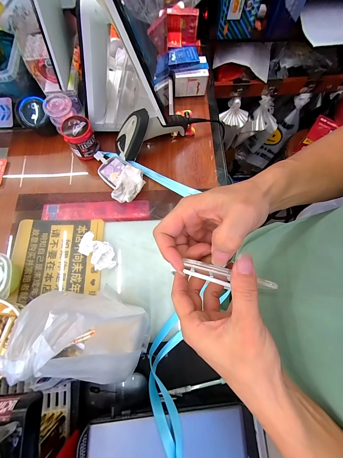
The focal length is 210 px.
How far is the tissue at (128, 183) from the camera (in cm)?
47.3
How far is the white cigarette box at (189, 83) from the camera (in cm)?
56.6
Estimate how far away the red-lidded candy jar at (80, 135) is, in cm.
48.6
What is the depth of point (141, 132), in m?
0.46
